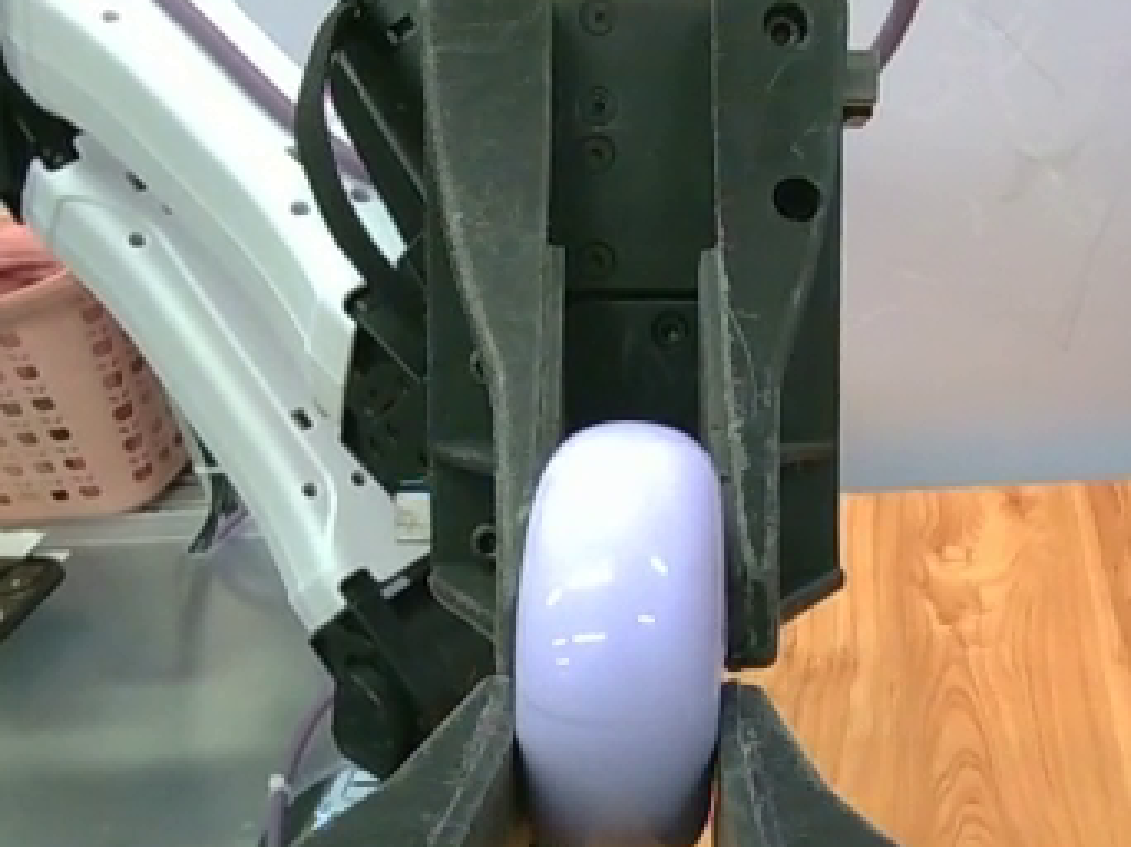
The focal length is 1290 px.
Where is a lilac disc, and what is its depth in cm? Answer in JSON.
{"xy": [616, 666], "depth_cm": 11.8}
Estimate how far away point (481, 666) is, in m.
0.473
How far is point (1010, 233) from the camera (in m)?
0.697
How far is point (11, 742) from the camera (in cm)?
67.9
